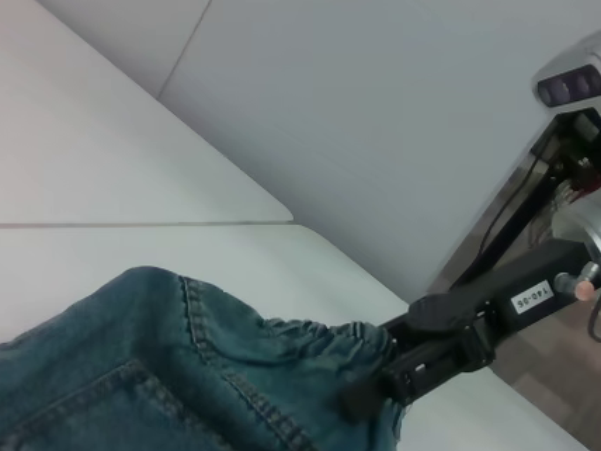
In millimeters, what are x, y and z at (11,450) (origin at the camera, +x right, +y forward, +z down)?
(-110, 325, 86)

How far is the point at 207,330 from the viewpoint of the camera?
0.425 meters

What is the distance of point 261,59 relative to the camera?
3.073 ft

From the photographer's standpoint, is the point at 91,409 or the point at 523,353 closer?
the point at 91,409

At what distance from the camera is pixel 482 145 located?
2.755ft

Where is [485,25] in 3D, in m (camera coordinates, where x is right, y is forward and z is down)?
(0.177, 0.837, -0.191)

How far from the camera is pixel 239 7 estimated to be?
948mm

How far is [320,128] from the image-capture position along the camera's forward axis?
90.6 centimetres

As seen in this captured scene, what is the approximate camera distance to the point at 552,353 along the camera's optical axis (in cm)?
342.7

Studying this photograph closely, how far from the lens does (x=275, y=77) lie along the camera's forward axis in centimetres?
92.9

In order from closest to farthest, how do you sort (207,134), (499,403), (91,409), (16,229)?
1. (91,409)
2. (16,229)
3. (499,403)
4. (207,134)

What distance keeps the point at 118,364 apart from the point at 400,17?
579mm

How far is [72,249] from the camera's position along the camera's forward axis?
532 mm

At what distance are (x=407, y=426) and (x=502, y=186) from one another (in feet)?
1.102

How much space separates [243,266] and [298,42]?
0.340 metres

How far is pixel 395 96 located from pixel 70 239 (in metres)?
0.431

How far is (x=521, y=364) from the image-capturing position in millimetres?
3083

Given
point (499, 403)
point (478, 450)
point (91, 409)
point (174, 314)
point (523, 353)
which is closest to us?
point (91, 409)

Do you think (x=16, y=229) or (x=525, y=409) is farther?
(x=525, y=409)

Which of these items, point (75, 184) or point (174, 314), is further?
point (75, 184)

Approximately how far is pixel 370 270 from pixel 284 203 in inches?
4.73

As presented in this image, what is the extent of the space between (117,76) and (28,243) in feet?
1.553

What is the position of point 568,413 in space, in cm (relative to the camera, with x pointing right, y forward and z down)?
(91.0, 289.5, 64.2)
